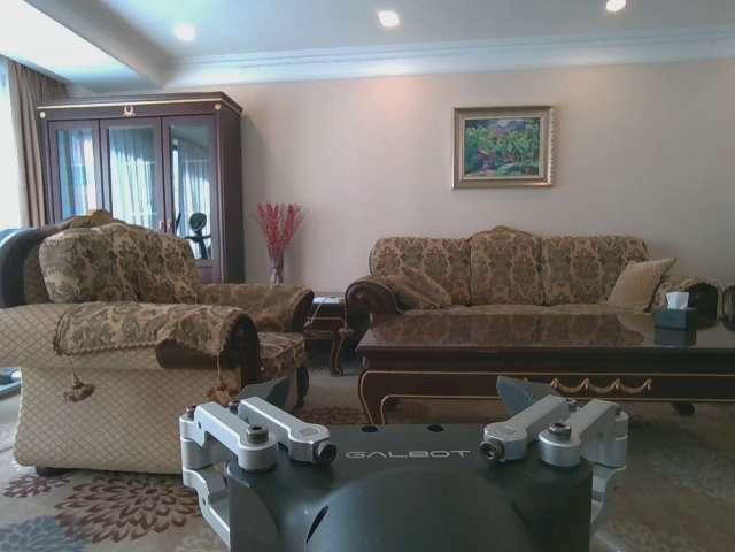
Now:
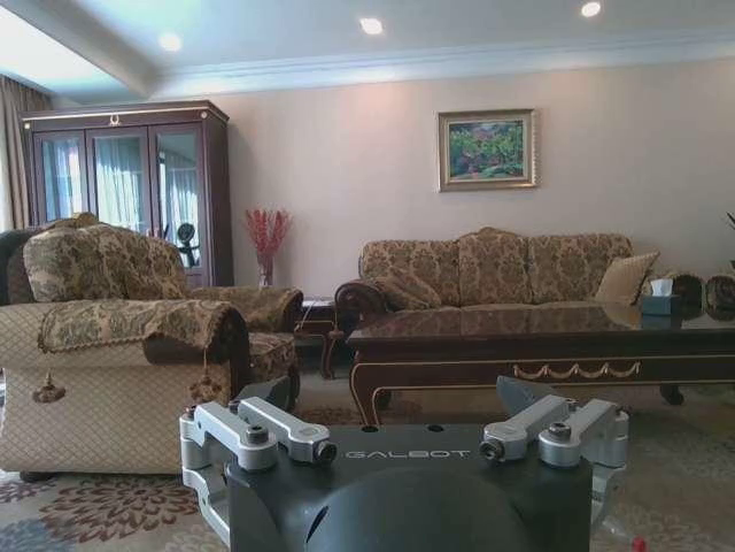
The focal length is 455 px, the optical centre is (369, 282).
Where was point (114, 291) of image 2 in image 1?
[127, 291]
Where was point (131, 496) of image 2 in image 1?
[142, 495]
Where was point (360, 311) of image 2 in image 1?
[370, 310]
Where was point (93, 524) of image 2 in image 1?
[106, 524]
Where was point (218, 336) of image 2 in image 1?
[230, 343]
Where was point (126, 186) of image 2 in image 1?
[140, 177]
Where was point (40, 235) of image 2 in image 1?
[55, 235]
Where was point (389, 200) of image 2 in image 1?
[402, 196]
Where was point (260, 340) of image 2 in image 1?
[270, 342]
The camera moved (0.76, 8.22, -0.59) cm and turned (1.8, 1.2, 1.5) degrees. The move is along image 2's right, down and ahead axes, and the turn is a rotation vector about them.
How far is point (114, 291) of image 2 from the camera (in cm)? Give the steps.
In image 1: (127, 291)
Lens distortion: small
With the camera's turn undone = (127, 291) rotated by (-1.8, -1.2, -1.5) degrees = (115, 312)
Disparity in y = 312 - 291 = 21 px
Pixels from centre = 312 - 282 = 30 px
Depth = (focal length * move down - pixels from centre * move ahead) / disparity = (455 * 8.22 - 30 * (-0.59)) / 21 = (3740.1 - (-17.7)) / 21 = 3757.8 / 21 = 178.9 cm
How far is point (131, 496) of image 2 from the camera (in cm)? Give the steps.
In image 1: (142, 495)
Lens distortion: small
With the camera's turn undone = (142, 495) rotated by (-1.8, -1.2, -1.5) degrees = (132, 521)
Disparity in y = 521 - 496 = 25 px
Pixels from centre = 521 - 282 = 239 px
Depth = (focal length * move down - pixels from centre * move ahead) / disparity = (455 * 8.22 - 239 * (-0.59)) / 25 = (3740.1 - (-141.01)) / 25 = 3881.11 / 25 = 155.2 cm
